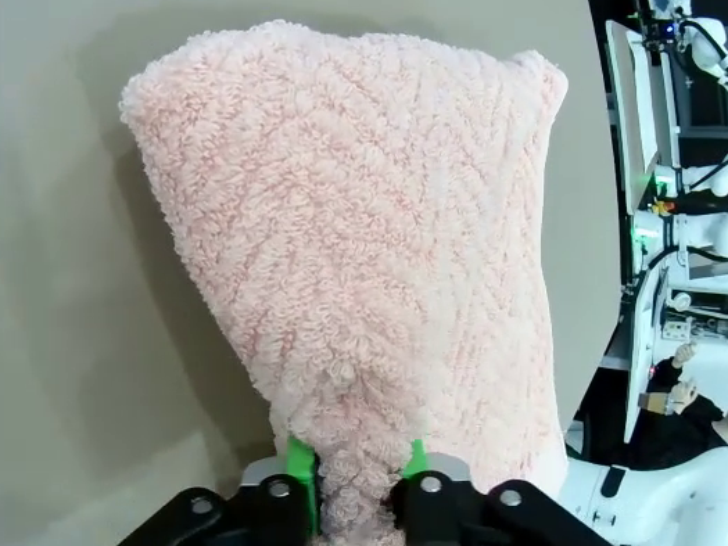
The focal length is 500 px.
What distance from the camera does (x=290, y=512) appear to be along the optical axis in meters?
0.10

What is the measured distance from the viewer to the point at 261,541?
0.294 ft

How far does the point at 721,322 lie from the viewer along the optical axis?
3.75 metres

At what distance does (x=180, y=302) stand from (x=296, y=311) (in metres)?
0.05

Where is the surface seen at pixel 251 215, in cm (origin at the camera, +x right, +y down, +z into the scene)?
(-2.6, -1.3, 11.2)

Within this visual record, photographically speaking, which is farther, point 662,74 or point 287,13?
point 662,74

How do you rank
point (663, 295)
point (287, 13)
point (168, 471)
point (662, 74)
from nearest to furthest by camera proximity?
point (168, 471) < point (287, 13) < point (663, 295) < point (662, 74)

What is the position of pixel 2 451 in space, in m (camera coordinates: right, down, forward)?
(-0.092, 0.044, 0.099)

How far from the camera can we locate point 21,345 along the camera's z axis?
4.11 inches

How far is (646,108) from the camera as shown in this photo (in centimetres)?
173.0

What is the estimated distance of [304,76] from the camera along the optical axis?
11.4 centimetres

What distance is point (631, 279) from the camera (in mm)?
1543

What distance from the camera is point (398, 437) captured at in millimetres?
120

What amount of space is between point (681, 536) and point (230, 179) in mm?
726

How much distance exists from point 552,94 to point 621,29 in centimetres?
162.3

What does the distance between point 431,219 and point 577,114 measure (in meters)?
0.43

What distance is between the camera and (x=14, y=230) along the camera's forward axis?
0.336 feet

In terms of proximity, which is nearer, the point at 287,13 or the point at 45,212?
the point at 45,212

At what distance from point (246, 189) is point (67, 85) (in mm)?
59

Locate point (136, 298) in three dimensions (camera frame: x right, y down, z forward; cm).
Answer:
(-6.4, 0.7, 13.1)

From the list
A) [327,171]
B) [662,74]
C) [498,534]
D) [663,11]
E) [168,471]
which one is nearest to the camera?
[498,534]

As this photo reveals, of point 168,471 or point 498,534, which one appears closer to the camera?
point 498,534

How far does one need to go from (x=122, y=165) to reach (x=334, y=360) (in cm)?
7.8
